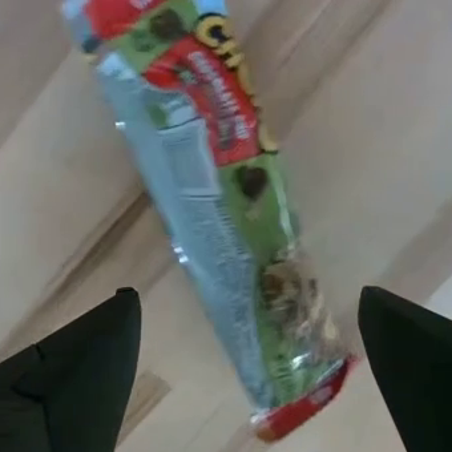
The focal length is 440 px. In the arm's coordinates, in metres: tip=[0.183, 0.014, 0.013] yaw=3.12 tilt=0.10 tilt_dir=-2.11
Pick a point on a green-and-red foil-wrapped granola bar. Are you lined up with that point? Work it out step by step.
Green-and-red foil-wrapped granola bar: at (221, 212)
Spot straight below the gripper: (258, 302)
Gap right in the image ≈ -0.010 m
Gap up in the image ≈ 0.025 m
Image right, in the arm's axes = (cos(yaw), sin(yaw)) = (cos(3.12), sin(3.12)) = (-1.000, 0.022)
Image up, in the arm's axes = (-sin(yaw), cos(yaw)) = (-0.022, -1.000)
Move = gap right × image right + gap up × image up = -0.010 × (-1.000, 0.022) + 0.025 × (-0.022, -1.000) = (0.009, -0.025) m
Target = tip + move = (0.183, 0.014) + (0.009, -0.025) = (0.192, -0.011) m
Length of the move = √(0.009² + (-0.025)²) = 0.027 m
Lined up (within 0.02 m)? 0.027 ≥ 0.02, so no
